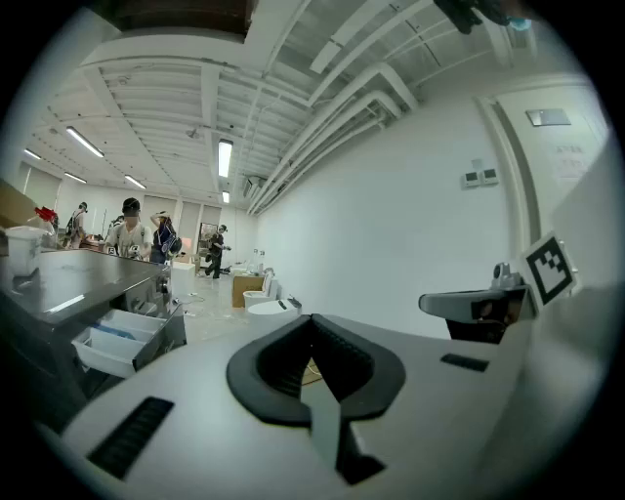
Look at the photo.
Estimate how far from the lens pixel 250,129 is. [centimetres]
165.3 cm
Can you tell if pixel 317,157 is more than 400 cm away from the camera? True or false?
false
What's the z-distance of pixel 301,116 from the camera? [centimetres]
142.8 cm
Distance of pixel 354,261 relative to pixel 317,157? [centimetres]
140.8 cm
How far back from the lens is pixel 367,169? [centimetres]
124.9 cm
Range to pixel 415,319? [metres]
0.746 m
